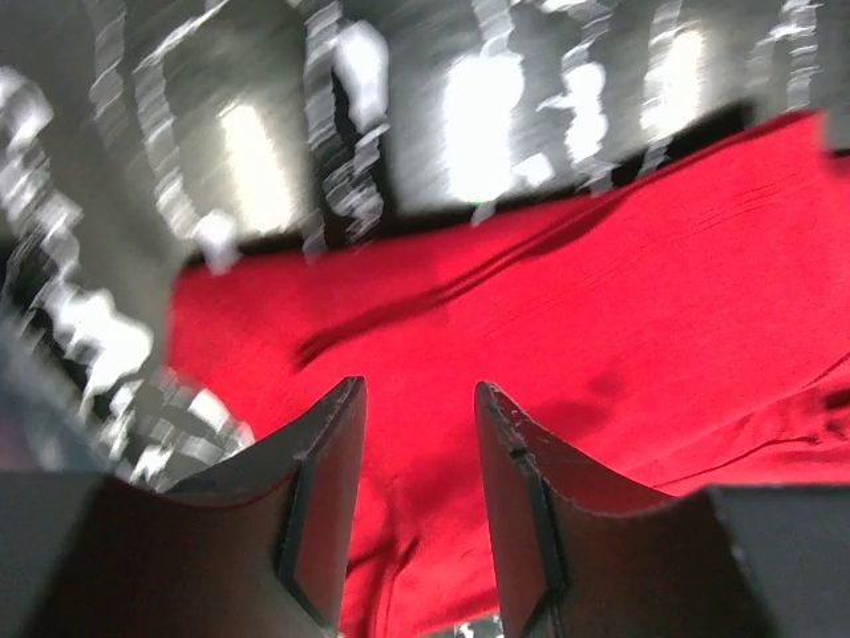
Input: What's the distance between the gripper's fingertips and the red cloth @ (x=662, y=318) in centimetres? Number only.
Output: 10.1
